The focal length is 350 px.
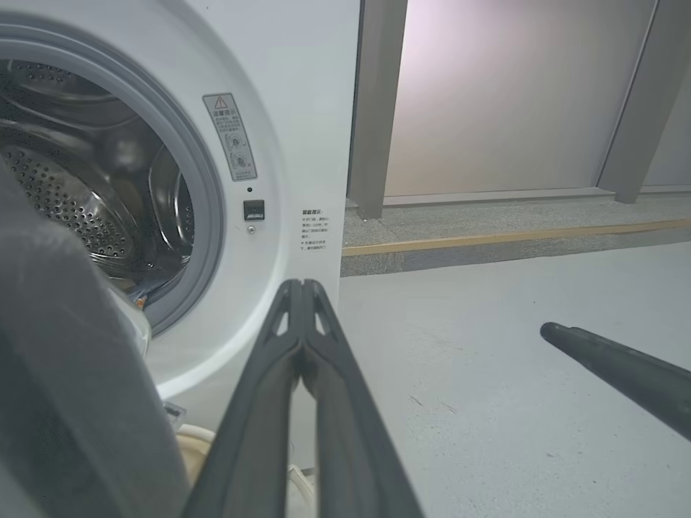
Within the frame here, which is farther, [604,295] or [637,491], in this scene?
[604,295]

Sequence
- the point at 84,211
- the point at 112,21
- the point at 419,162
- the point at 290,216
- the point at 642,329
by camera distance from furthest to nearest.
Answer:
the point at 419,162 → the point at 642,329 → the point at 84,211 → the point at 290,216 → the point at 112,21

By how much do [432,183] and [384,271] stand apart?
55.8cm

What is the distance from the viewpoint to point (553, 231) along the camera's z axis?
1.437 m

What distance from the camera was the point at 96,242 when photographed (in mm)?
658

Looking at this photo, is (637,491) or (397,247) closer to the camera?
(637,491)

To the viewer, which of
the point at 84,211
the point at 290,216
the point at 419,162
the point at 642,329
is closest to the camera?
the point at 290,216

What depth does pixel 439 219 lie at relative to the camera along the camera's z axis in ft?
4.622

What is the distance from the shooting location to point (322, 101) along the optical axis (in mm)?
315

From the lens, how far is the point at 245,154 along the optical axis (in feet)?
1.081

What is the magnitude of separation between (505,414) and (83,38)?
901 mm

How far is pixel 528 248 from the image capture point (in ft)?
4.694

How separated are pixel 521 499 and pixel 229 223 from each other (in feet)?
2.137

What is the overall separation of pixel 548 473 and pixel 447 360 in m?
0.295

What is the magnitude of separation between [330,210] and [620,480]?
0.737 meters

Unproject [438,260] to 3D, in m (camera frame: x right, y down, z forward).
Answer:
(0.330, 0.008, 1.300)

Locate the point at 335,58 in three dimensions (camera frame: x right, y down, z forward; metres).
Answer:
(-0.009, -0.175, 0.303)

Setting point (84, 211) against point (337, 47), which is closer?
point (337, 47)

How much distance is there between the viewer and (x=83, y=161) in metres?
0.584

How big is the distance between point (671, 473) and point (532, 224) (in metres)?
0.954

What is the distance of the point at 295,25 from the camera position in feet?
0.921

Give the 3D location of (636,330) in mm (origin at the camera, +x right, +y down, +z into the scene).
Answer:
(836, 206, 1071)

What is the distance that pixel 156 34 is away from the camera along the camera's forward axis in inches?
10.34
